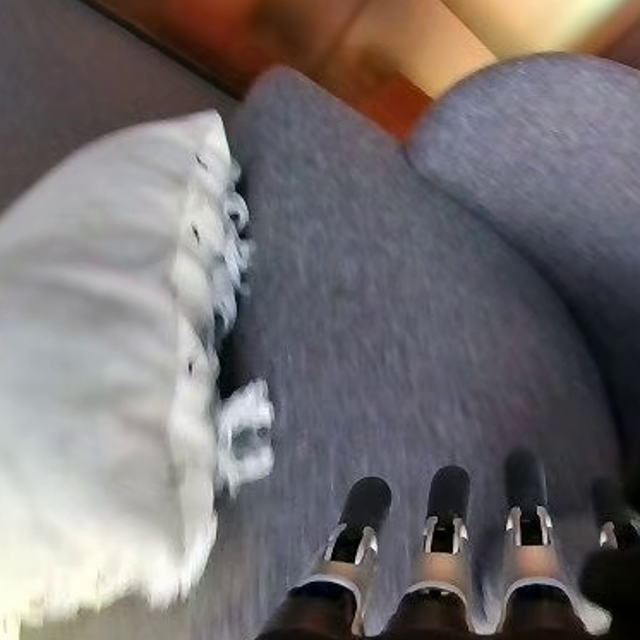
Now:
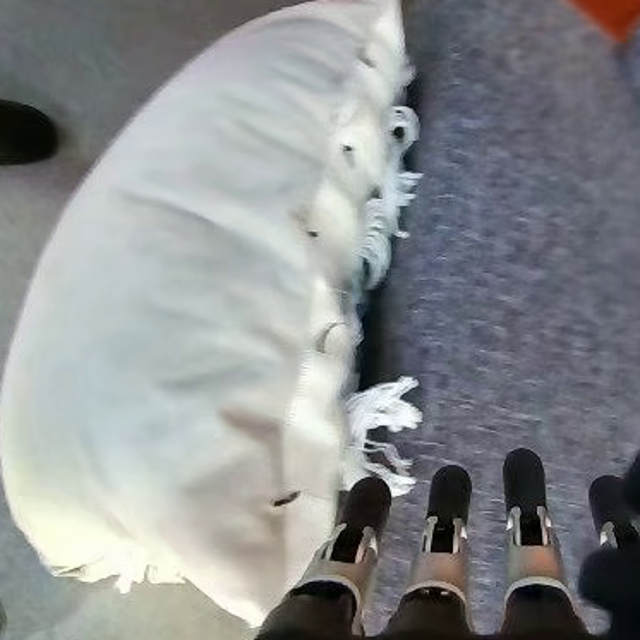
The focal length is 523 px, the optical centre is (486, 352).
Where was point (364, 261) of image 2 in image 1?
[216, 312]
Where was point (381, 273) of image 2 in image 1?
[231, 321]
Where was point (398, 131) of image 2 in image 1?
[233, 215]
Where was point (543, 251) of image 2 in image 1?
[357, 291]
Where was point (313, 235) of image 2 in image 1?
[174, 293]
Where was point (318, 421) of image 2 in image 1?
[194, 424]
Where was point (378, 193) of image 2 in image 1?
[222, 259]
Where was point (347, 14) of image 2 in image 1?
[181, 131]
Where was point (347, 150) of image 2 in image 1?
[194, 230]
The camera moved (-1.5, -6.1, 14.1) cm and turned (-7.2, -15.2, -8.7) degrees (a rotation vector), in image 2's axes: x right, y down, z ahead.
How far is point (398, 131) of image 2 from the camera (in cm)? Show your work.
In image 1: (233, 215)
Lens distortion: small
With the camera's turn undone = (233, 215) rotated by (7.2, 15.2, 8.7) degrees = (407, 131)
Disparity in x = 407 − 398 = 9 px, too small to triangulate
Estimated depth ≈ 39.3 cm
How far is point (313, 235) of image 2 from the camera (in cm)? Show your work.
In image 1: (174, 293)
Lens distortion: small
With the camera's turn undone = (174, 293) rotated by (7.2, 15.2, 8.7) degrees = (350, 202)
Disparity in x = 350 − 313 = 37 px
Pixels from centre = 350 − 486 = -136 px
Depth = (focal length × move right − pixels from centre × move ahead) / disparity = (523 × (-1.5) − (-136) × 14.1) / 37 = (-784.5 − (-1917.6)) / 37 = 1133.1 / 37 = 30.6 cm
